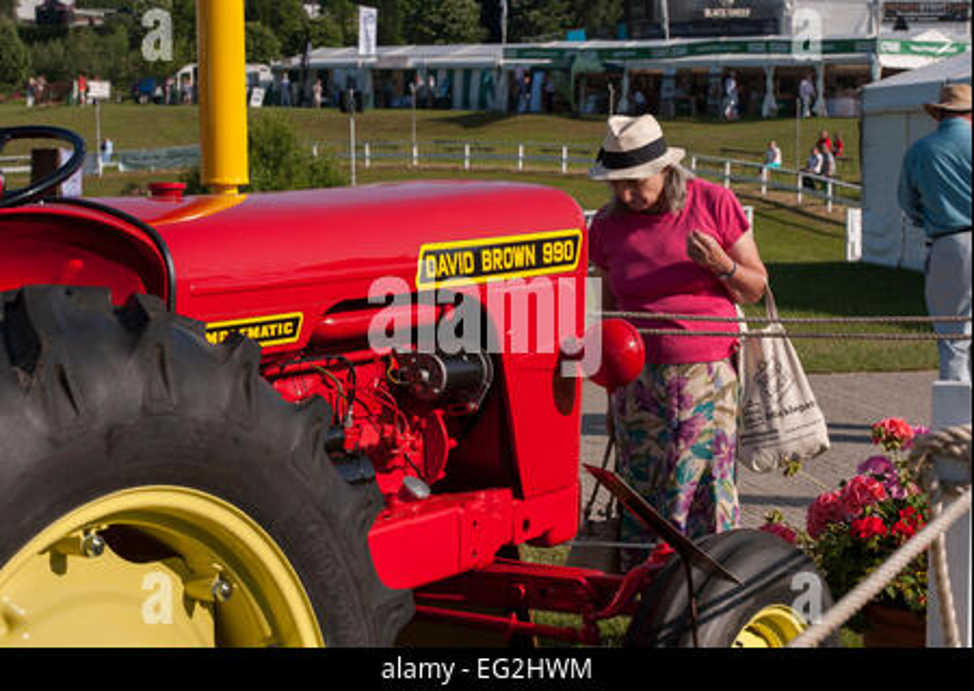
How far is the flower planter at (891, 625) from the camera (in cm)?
417.6
